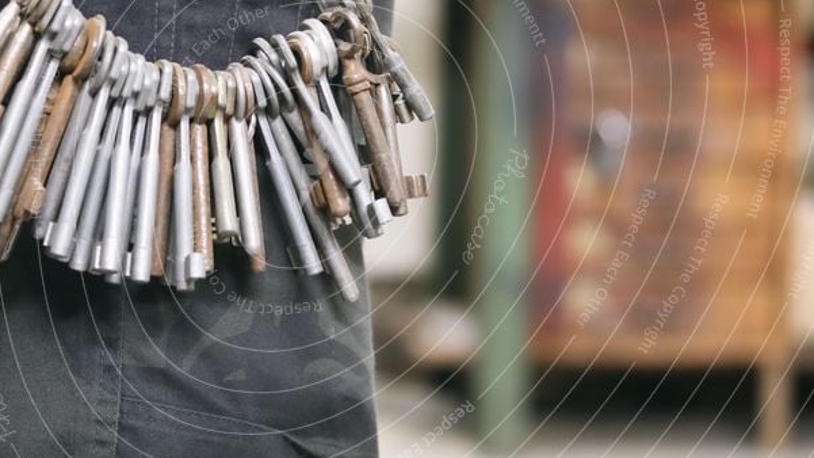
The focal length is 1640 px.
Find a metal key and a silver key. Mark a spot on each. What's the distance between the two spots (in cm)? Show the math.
Metal key: pixel (34, 111), depth ≈ 70.7 cm
Silver key: pixel (87, 149), depth ≈ 71.8 cm
Gap across the image ≈ 2.7 cm
Depth gap = 71.8 - 70.7 = 1.1 cm
Straight-line distance = √(gap across the image² + depth gap²) = √(2.7² + 1.1²) = 2.9 cm
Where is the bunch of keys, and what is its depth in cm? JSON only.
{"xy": [182, 142], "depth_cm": 73.9}
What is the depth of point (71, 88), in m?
0.716
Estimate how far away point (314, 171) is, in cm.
76.3
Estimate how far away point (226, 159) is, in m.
0.742
